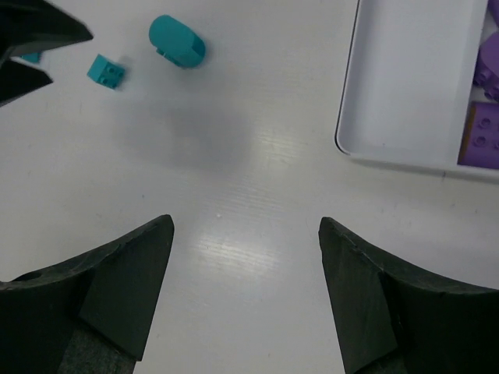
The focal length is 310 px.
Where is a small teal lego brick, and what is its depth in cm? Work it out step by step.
Position in the image: (106, 73)
Edges: (100, 84), (112, 62)
Span in the image = sqrt((112 - 100)**2 + (84 - 62)**2) = 25 px
Actual span ~ 3.1 cm
Depth = focal length * actual span / span in the image = 310 * 3.1 / 25 = 38.4 cm
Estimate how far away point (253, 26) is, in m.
0.354
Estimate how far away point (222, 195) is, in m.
0.363
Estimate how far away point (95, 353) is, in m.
0.081
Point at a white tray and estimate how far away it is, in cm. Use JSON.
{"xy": [408, 93], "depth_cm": 30.3}
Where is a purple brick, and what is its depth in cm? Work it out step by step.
Position in the image: (486, 78)
Edges: (486, 40), (486, 97)
Span in the image = 97 - 40 = 57 px
Actual span ~ 4.9 cm
Depth = focal length * actual span / span in the image = 310 * 4.9 / 57 = 26.6 cm
